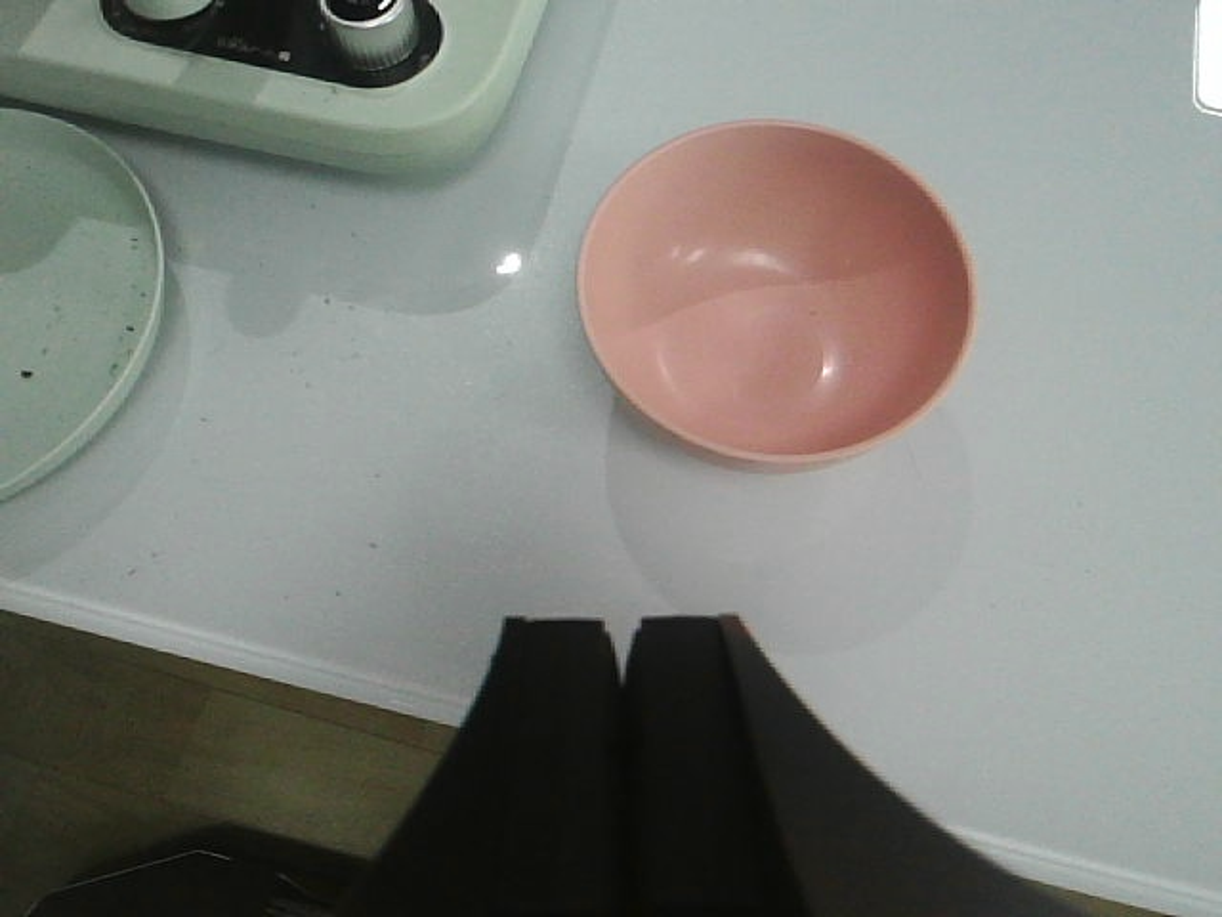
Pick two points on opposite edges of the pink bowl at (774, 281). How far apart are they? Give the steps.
Real span ~ 13.2 cm
Edge pixels: (579, 293), (972, 293)
Span in the image = 972 - 579 = 393 px
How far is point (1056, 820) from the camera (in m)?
0.307
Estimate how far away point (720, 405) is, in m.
0.351
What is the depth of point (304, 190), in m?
0.403
